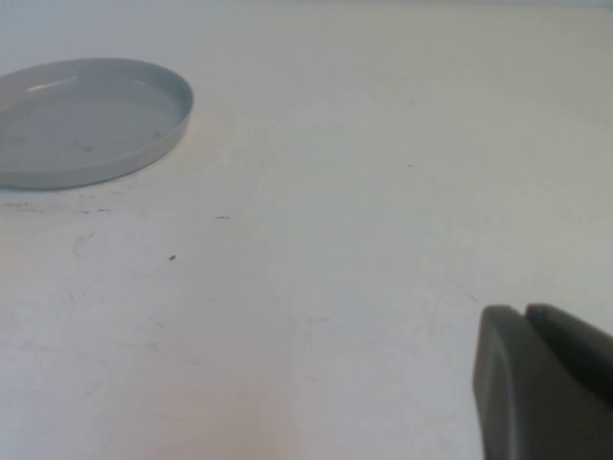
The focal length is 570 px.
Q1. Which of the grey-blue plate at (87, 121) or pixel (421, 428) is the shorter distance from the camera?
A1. pixel (421, 428)

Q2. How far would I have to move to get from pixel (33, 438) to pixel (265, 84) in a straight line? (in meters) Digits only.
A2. 0.367

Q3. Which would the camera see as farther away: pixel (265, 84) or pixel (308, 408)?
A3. pixel (265, 84)

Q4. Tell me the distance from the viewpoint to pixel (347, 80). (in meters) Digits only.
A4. 0.543

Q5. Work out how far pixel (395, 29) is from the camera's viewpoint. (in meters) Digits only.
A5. 0.650

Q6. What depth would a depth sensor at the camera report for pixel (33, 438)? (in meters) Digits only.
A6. 0.252

